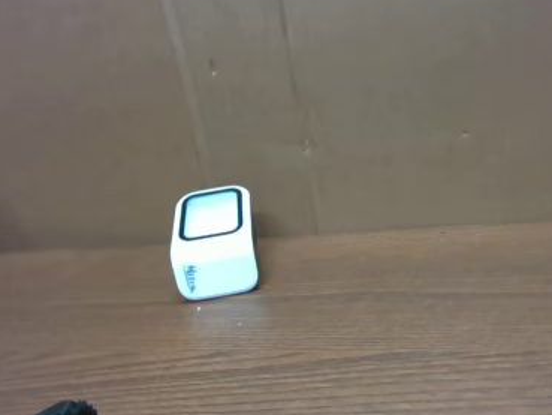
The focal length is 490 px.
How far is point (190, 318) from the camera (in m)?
0.525
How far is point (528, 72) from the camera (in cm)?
54.8
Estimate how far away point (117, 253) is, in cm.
73.2
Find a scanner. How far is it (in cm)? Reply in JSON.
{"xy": [216, 261], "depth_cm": 53.4}
